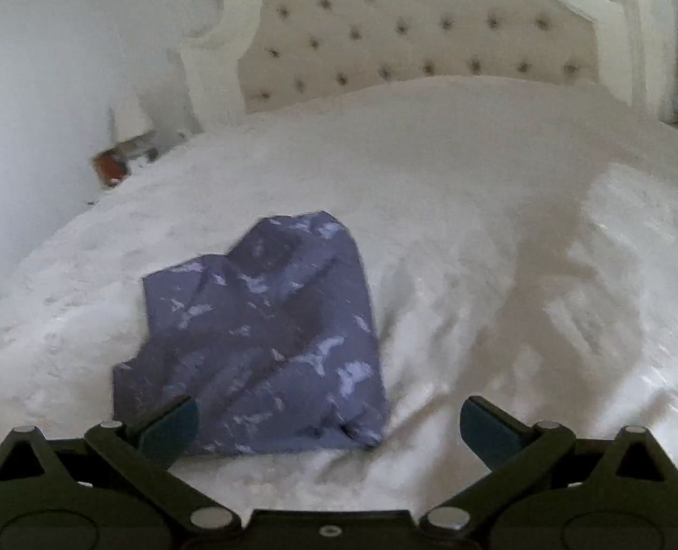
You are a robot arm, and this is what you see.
(1) If you measured straight from the spot at pixel (214, 41) to the spot at pixel (535, 316) with a ruler, what would you get, in m? Just the number.
Solution: 1.59
(2) how far away is the spot at pixel (535, 316) from the camera in this shot
Give it in m. Just the number.
Solution: 0.32
(3) How far is the spot at pixel (318, 84) from where the picture was taken, in m? Just the number.
Solution: 1.34
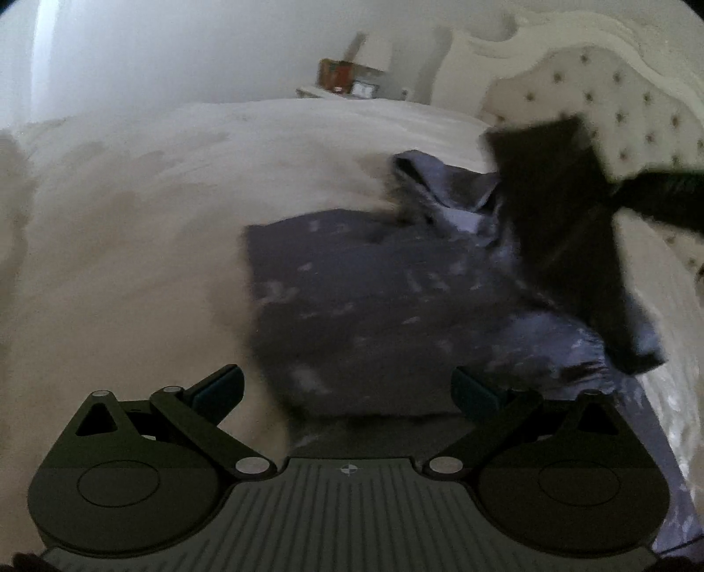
(4) If you measured straight from the spot at pixel (307, 281) to the spot at pixel (261, 160) with a ruler, what would you get, in m? Just the number.
Solution: 0.24
(5) how far away is the spot at pixel (452, 222) from the camera in this shot
Give it in m. Just the number.
Solution: 0.44
(6) How far is the spot at pixel (396, 211) from where the picture was taken, in m? Just the number.
Solution: 0.43
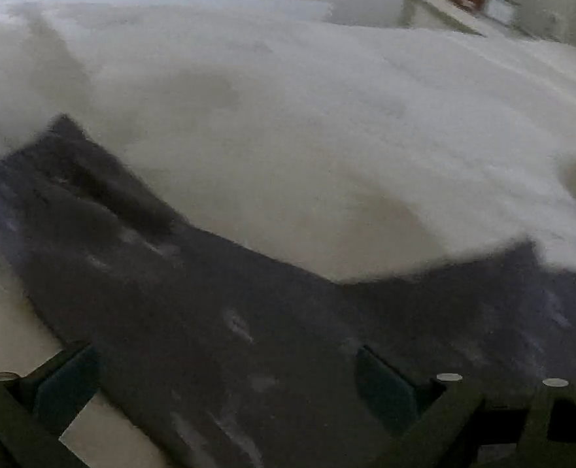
(7) If you measured straight from the spot at pixel (291, 351) to the spot at pixel (524, 56) with a ruler, what would you get, in m? Just the number.
Solution: 0.76
(8) how far away is the spot at pixel (291, 351) from the camera in this shot
Give it in m. Just the number.
Solution: 0.22
(9) How far is the spot at pixel (524, 56) from where the picture was taken, in m? Just the number.
Solution: 0.74
